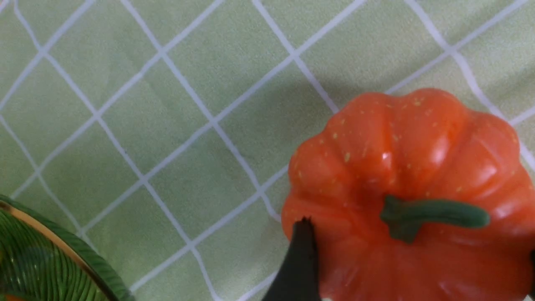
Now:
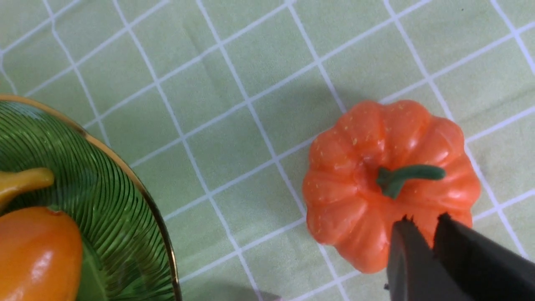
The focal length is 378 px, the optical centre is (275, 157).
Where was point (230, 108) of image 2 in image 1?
[193, 135]
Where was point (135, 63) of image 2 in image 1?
[64, 95]
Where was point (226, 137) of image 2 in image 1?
[196, 172]
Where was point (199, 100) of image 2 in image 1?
[152, 129]
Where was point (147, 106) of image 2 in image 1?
[92, 147]
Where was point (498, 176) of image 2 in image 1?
out of view
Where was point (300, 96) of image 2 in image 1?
[279, 105]
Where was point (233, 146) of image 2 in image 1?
[207, 181]
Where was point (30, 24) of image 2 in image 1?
out of view
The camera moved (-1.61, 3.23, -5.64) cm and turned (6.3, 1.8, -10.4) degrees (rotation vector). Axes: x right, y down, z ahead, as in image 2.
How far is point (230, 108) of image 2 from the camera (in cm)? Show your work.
Match in image 1: (193, 135)
Lens distortion: small
Without the rotation = (193, 135) rotated by (-6.3, -1.8, 10.4) degrees = (182, 161)
Disparity in y = 161 - 108 = 53 px
Pixels from centre = 161 - 157 = 4 px
Depth = (focal length * move down - pixels from centre * move ahead) / disparity = (378 * 3.23 - 4 * (-5.64)) / 53 = (1220.94 - (-22.56)) / 53 = 1243.5 / 53 = 23.5 cm
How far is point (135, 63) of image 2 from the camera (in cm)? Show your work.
Match in image 1: (64, 95)
Lens distortion: small
Without the rotation = (64, 95) rotated by (-6.3, -1.8, 10.4) degrees = (63, 98)
Disparity in x = 63 - 135 = -72 px
Pixels from centre = 63 - 275 = -212 px
Depth = (focal length * move right - pixels from centre * move ahead) / disparity = (378 * (-1.61) - (-212) * (-5.64)) / (-72) = (-608.58 - 1195.68) / (-72) = -1804.26 / (-72) = 25.1 cm
